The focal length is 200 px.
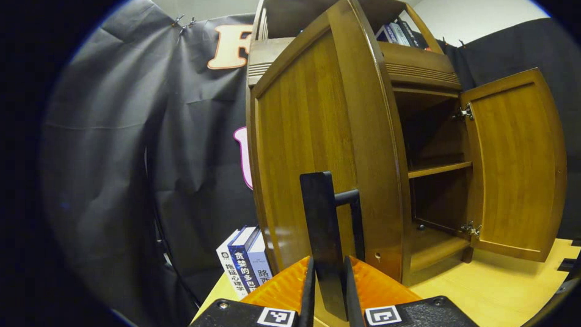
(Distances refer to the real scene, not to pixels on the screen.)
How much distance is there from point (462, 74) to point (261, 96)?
113.2cm

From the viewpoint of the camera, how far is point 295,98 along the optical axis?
21.7 centimetres

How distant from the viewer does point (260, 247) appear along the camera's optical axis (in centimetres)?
35.6

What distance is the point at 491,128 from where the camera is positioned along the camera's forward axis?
0.831 ft

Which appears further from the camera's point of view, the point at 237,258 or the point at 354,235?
the point at 237,258

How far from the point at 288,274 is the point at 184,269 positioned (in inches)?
26.34

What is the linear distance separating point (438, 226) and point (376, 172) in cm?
64.7

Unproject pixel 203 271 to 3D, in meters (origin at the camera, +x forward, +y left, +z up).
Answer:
(0.577, 0.349, -0.441)

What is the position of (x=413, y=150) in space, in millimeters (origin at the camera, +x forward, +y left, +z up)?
(608, -446, 58)

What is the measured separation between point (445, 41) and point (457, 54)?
154mm

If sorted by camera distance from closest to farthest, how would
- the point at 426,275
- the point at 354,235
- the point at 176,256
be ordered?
the point at 354,235
the point at 426,275
the point at 176,256

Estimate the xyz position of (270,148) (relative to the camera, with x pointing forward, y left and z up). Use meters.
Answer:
(0.295, 0.031, 0.026)

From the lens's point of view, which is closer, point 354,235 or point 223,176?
point 354,235

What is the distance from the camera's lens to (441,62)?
1.101 ft

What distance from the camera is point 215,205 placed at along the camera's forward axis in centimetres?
66.9

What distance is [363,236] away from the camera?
0.13 metres

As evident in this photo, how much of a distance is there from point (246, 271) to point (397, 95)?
1.775 ft

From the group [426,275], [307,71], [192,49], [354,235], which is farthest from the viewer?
[192,49]

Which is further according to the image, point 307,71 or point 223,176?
point 223,176

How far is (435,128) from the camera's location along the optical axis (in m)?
0.47

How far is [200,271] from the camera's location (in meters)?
0.57

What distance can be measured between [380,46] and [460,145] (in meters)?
0.36

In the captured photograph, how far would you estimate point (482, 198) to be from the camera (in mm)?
301
